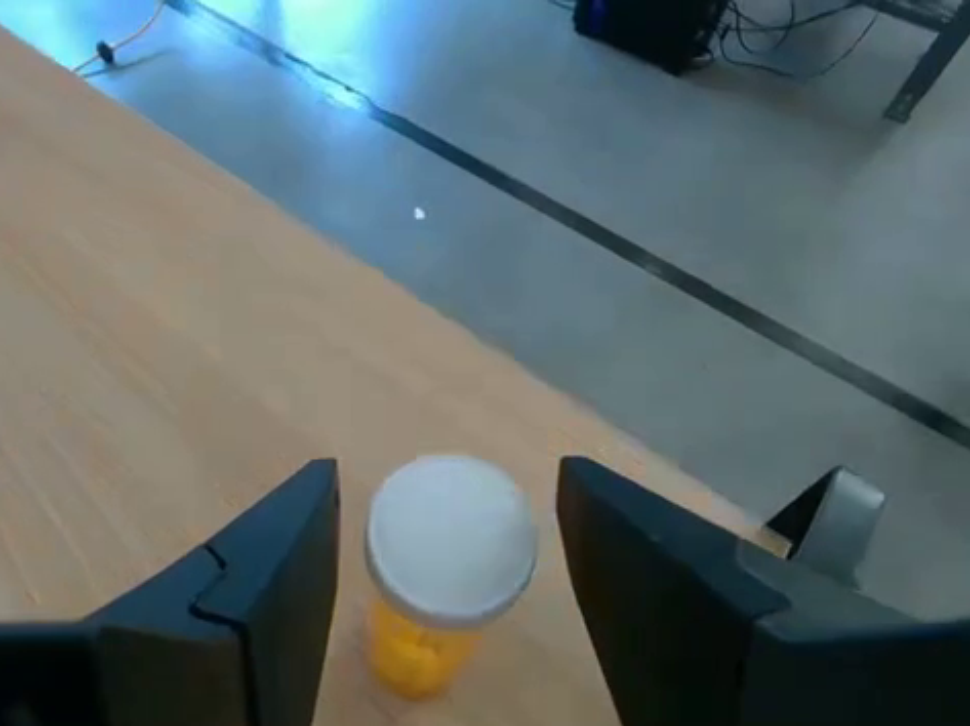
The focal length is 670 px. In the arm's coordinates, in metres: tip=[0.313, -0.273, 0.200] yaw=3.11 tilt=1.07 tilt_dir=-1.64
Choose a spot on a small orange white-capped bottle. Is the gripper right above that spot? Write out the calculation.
Small orange white-capped bottle: at (439, 571)
Spot straight below the gripper: (462, 484)
Offset right in the picture ≈ -0.005 m
Offset up in the picture ≈ -0.019 m
Picture right, in the arm's axes = (cos(yaw), sin(yaw)) = (cos(3.11), sin(3.11)) = (-1.000, 0.032)
Picture up, in the arm's axes = (-sin(yaw), cos(yaw)) = (-0.032, -1.000)
Move = offset right × picture right + offset up × picture up = -0.005 × (-1.000, 0.032) + (-0.019) × (-0.032, -1.000) = (0.006, 0.019) m
New position = tip + move = (0.313, -0.273) + (0.006, 0.019) = (0.319, -0.254) m
Distance to move = √(0.006² + 0.019²) = 0.01992 m
Lined up (within 0.02 m)? 0.01992 < 0.02, so yes
